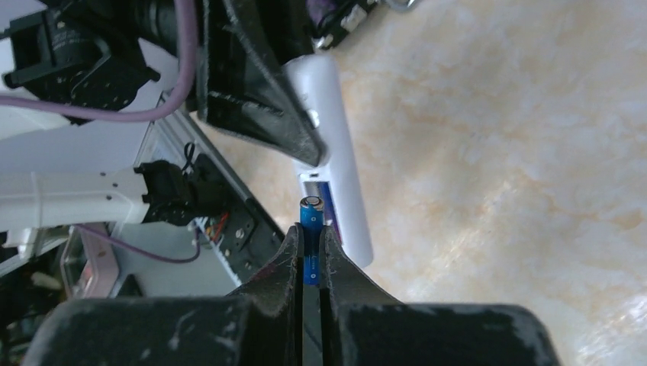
If I drew a straight line from the spot at column 580, row 107 to the spot at column 520, row 248, how long would it be?
A: 36.2 cm
B: 13.8 cm
C: 22.4 cm
B
The spot at column 520, row 248 is how far from the camera?
A: 18.4 cm
B: 6.2 cm
C: 10.7 cm
D: 31.7 cm
D
Report the depth value at the spot at column 576, row 30.
A: 29.4 cm
B: 52.4 cm
C: 166.2 cm
D: 93.3 cm
A
Next: the spot at column 146, row 258 or the spot at column 417, row 180, which is closer to the camera?
A: the spot at column 146, row 258
B: the spot at column 417, row 180
B
Tell me which of the spot at column 205, row 341 and the spot at column 194, row 46 sits nearer to the lens.
A: the spot at column 205, row 341
B: the spot at column 194, row 46
A
